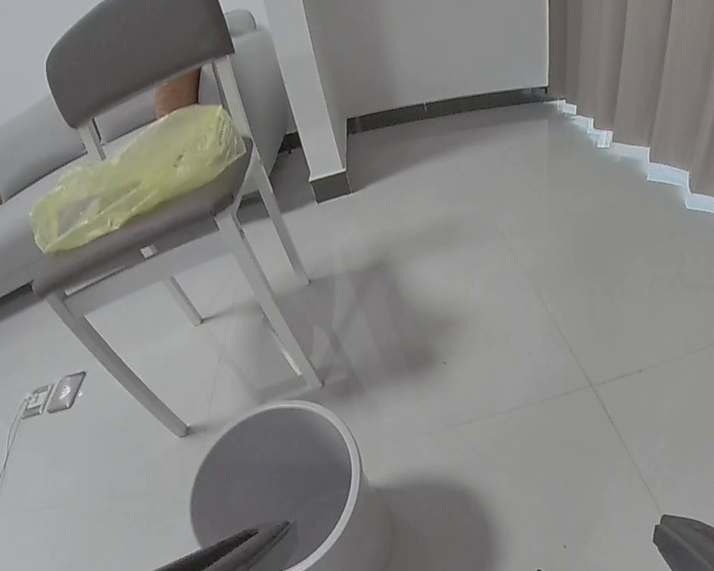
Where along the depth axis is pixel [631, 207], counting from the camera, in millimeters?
~1021 millimeters
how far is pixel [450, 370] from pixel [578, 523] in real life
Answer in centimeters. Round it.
~38 centimeters
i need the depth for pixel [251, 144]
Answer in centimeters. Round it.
~82 centimeters
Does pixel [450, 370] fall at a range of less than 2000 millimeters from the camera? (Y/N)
Y
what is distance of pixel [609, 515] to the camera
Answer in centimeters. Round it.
~44 centimeters
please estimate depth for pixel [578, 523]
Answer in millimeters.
~453 millimeters
